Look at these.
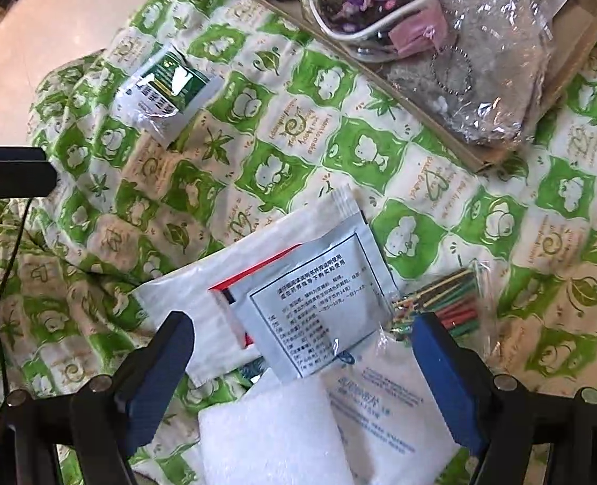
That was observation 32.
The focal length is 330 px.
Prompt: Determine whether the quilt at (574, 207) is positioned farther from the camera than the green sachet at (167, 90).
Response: No.

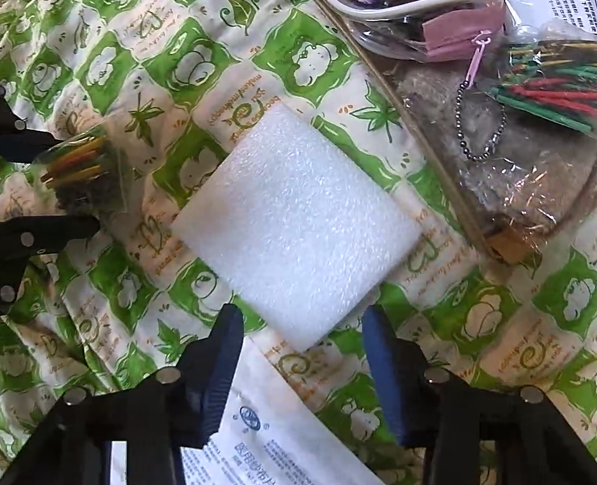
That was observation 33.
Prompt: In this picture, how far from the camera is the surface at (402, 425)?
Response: 62 millimeters.

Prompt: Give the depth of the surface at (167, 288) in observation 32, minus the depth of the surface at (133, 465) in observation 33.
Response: 141 millimeters.

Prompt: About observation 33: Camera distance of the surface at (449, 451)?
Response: 48 millimeters.

